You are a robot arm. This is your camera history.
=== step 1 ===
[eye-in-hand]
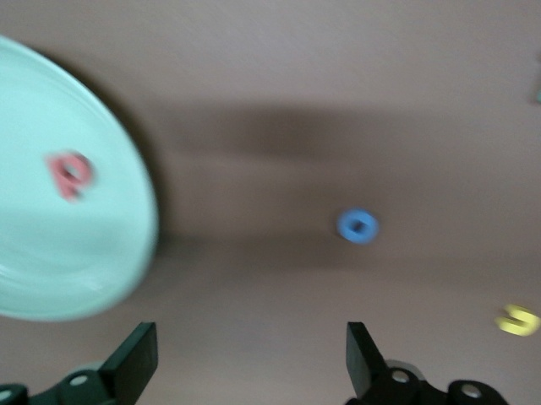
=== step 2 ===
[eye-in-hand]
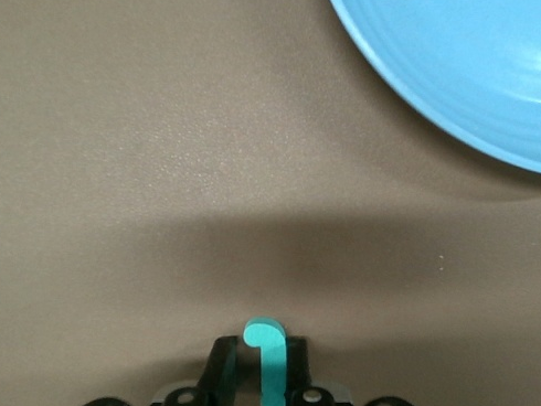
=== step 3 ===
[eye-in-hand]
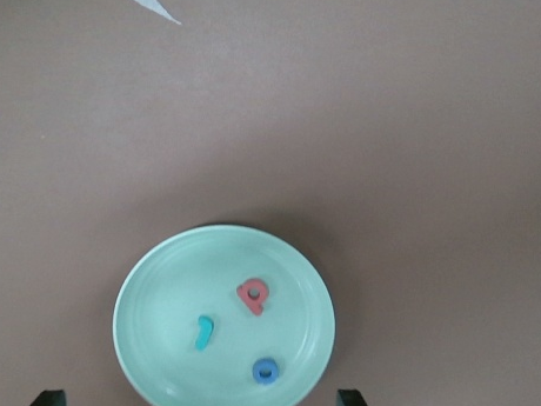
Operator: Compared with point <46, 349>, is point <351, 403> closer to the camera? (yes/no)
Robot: yes
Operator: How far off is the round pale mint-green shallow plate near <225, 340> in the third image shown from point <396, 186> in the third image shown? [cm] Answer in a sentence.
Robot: In the real scene, point <396, 186> in the third image shown and the round pale mint-green shallow plate near <225, 340> in the third image shown are separated by 21.1cm, point to point.
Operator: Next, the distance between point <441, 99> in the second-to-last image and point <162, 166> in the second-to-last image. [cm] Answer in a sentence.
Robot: The distance separating point <441, 99> in the second-to-last image and point <162, 166> in the second-to-last image is roughly 10.1cm.
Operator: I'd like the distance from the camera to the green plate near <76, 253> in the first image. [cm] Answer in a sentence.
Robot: The picture puts the green plate near <76, 253> in the first image at a depth of 24.8cm.
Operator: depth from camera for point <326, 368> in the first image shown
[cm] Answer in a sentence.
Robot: Relative to the camera, point <326, 368> in the first image shown sits at a depth of 30.2cm.
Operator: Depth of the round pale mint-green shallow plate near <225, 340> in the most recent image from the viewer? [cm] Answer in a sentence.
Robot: From where the picture was taken, the round pale mint-green shallow plate near <225, 340> in the most recent image is about 42.1cm away.
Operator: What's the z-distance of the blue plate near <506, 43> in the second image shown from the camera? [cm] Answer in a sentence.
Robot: The camera's distance to the blue plate near <506, 43> in the second image shown comes out to 15.3cm.
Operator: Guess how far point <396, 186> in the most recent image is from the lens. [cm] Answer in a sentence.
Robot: The estimated depth of point <396, 186> in the most recent image from the camera is 41.7cm.
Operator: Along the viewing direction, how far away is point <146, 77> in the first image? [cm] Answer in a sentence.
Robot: From the look of it, point <146, 77> in the first image is 20.5cm from the camera.
